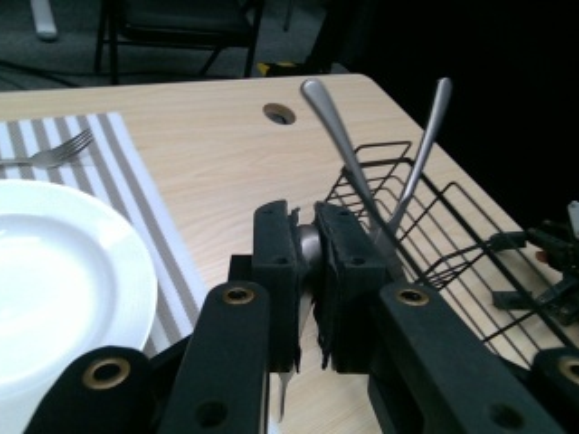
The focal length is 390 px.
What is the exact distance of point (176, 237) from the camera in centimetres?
37.4

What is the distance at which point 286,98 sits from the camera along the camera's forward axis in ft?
1.943

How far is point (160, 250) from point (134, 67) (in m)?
1.435

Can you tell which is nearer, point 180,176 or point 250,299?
point 250,299

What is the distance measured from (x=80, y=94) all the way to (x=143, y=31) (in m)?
0.694

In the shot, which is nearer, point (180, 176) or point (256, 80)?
point (180, 176)

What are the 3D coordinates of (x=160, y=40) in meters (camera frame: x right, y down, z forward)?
(-0.359, -0.489, 1.066)

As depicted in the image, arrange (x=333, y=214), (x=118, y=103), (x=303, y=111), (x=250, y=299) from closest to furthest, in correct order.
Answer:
1. (x=250, y=299)
2. (x=333, y=214)
3. (x=118, y=103)
4. (x=303, y=111)

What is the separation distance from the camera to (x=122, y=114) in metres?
0.457

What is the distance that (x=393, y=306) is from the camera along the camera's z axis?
0.070 meters

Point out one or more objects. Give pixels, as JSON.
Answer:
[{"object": "wire rack", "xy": [429, 235]}]

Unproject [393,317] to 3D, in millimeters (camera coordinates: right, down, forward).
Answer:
(18, 17, 68)

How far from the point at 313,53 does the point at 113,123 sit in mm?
1475

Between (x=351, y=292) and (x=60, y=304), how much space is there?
29.1 cm

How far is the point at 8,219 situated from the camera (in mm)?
304

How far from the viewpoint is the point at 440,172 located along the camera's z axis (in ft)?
1.951

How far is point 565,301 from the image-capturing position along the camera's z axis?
422 millimetres

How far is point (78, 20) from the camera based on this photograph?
164.8 centimetres
